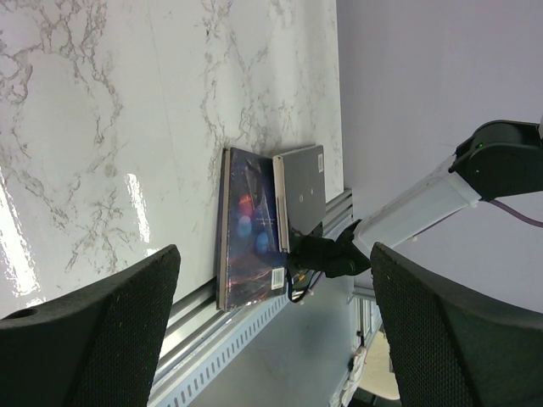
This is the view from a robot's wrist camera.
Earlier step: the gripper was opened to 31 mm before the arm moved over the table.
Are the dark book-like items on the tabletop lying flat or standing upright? Lying flat
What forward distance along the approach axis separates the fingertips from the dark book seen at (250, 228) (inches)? approx. 7.6 inches
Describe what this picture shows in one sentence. Two dark book-like items lie near the edge of a white marble-patterned tabletop, with a white and black robot arm reaching in beside them and dark gripper fingers in the foreground.
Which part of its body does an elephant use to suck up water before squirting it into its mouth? An elephant uses its trunk.
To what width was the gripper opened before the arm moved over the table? 31 mm
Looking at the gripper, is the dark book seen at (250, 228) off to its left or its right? left
